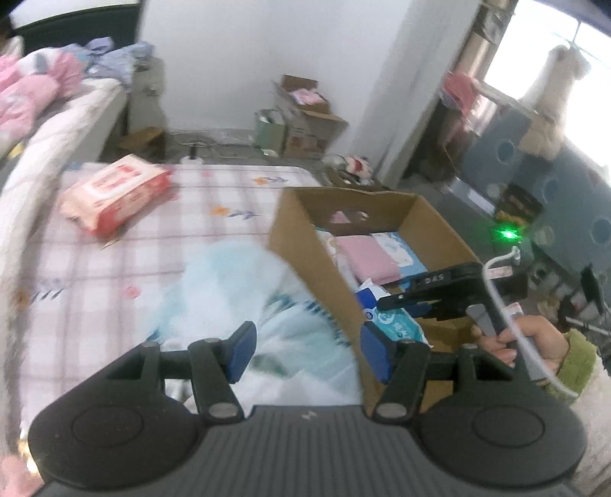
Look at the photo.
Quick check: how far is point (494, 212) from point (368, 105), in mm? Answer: Approximately 860 mm.
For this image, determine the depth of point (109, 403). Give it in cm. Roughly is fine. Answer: 5 cm.
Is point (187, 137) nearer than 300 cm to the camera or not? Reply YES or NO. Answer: YES
